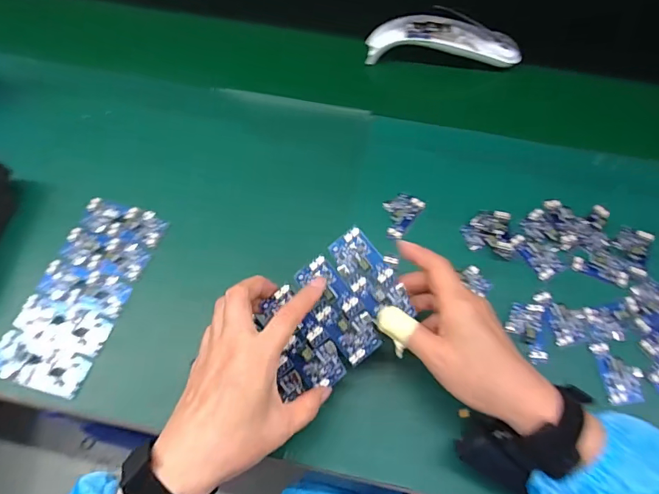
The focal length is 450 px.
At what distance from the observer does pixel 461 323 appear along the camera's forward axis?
315 millimetres

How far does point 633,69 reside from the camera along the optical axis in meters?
1.696

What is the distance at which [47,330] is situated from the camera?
0.467m

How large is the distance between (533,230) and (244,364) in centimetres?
32.6

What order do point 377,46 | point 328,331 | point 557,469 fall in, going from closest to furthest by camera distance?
point 557,469 → point 328,331 → point 377,46

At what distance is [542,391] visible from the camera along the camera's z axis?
29.6cm

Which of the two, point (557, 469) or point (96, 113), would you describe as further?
point (96, 113)

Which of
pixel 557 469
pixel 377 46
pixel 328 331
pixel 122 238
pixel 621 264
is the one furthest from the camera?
pixel 377 46

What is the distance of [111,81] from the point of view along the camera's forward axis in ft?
2.057

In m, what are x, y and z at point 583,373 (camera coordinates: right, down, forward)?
(0.237, 0.118, 0.396)

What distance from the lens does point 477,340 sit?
12.12 inches

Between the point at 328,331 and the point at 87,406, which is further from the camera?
the point at 87,406

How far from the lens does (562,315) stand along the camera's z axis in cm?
41.9

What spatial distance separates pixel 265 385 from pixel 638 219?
0.426m

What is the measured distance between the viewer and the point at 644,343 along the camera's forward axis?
0.402 meters

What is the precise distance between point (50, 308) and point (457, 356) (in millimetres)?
399

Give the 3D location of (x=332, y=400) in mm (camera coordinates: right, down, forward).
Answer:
(5, 143, 423)

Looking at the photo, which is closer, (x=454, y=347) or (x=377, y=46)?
(x=454, y=347)

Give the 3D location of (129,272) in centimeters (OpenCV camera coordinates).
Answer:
(-20.0, 2.5, 48.1)

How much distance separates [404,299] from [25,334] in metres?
0.364

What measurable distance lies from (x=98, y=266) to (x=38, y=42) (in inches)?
19.88

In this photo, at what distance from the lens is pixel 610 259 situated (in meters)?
0.443

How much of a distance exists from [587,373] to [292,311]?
0.923 feet
